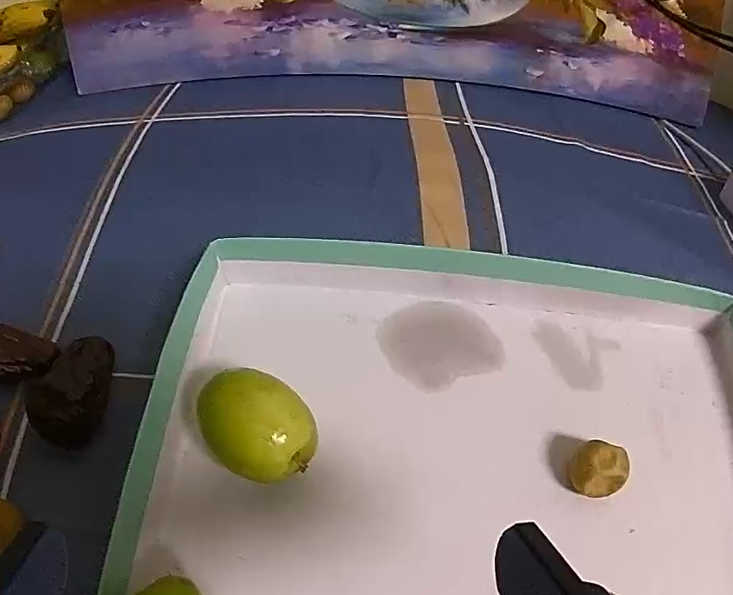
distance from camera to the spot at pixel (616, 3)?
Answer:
approx. 36.5 cm
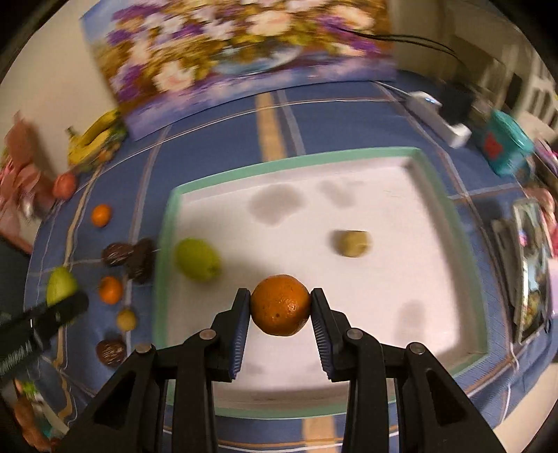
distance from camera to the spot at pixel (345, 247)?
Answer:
approx. 17.3 cm
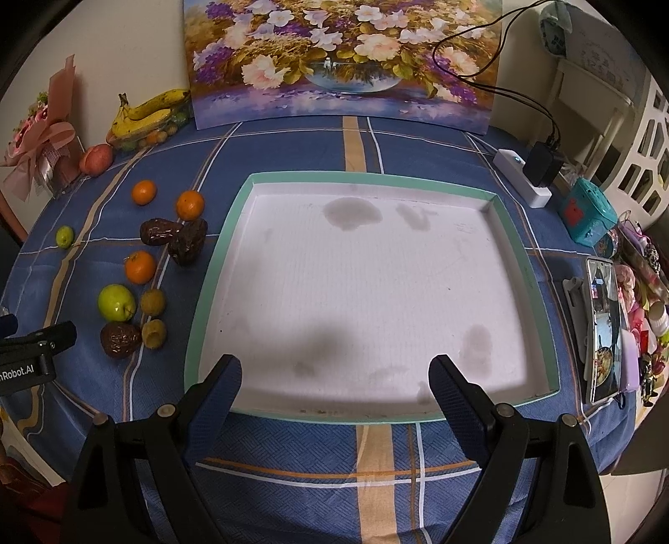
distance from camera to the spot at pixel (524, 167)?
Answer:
approx. 28.0 cm
